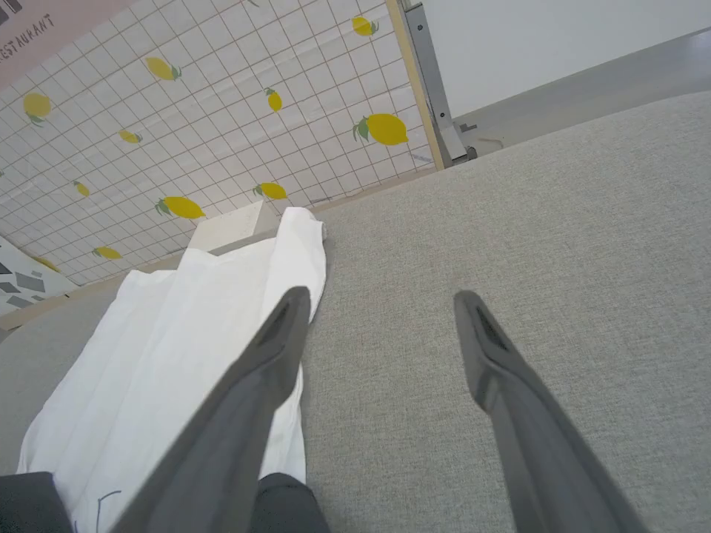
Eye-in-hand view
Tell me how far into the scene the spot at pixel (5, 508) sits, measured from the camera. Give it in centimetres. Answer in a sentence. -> The distance from the camera to the spot at pixel (5, 508) is 24.9 cm.
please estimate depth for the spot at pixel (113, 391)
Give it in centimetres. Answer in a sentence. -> The depth of the spot at pixel (113, 391) is 34.5 cm.
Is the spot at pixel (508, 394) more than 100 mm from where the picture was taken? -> nope
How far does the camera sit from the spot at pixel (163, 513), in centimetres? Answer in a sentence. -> Along the camera's viewing axis, the spot at pixel (163, 513) is 5.4 cm out.
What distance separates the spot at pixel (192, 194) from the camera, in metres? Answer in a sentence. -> In this image, the depth of the spot at pixel (192, 194) is roughly 0.995 m.
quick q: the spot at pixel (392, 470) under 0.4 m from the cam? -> yep
